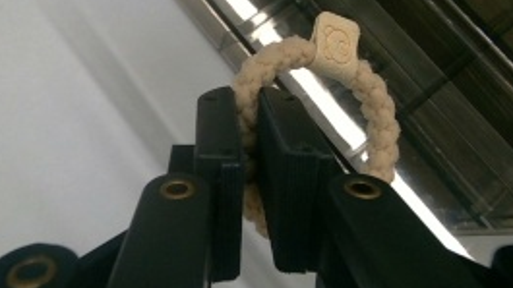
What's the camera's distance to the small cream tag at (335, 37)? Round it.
0.10 meters from the camera.
